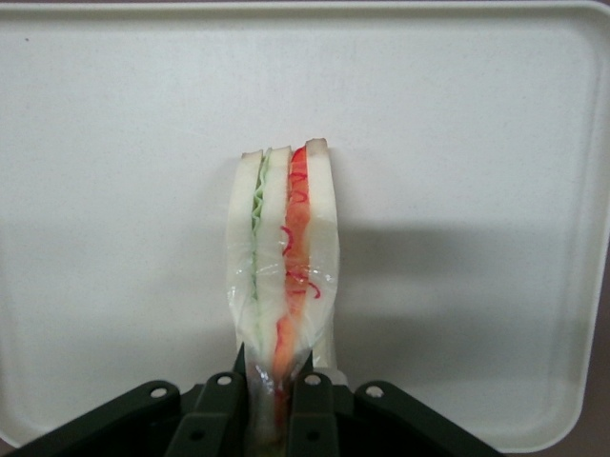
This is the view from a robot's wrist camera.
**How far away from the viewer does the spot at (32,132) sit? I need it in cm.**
21.1 centimetres.

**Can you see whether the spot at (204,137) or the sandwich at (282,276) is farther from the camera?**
The spot at (204,137).

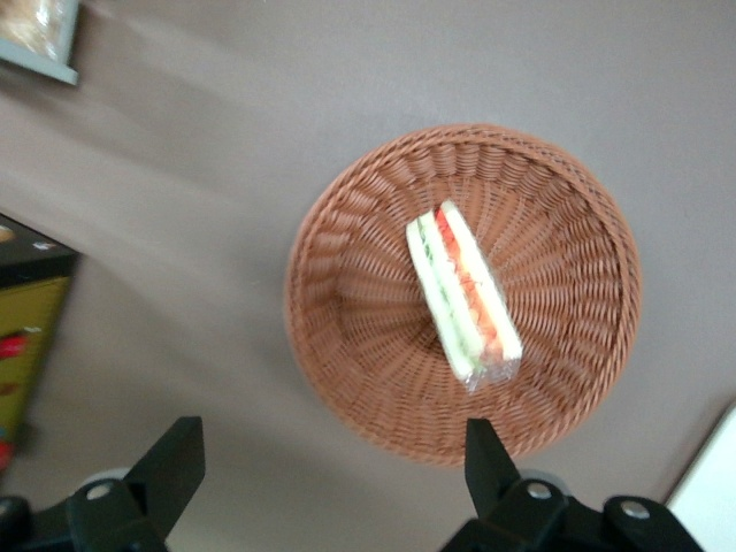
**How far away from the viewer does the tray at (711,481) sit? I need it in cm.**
44.1 centimetres.

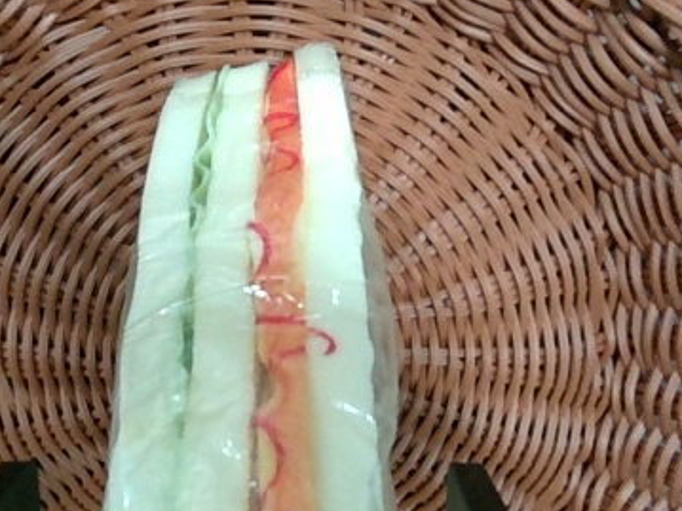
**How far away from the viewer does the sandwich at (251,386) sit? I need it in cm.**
13.6 centimetres.

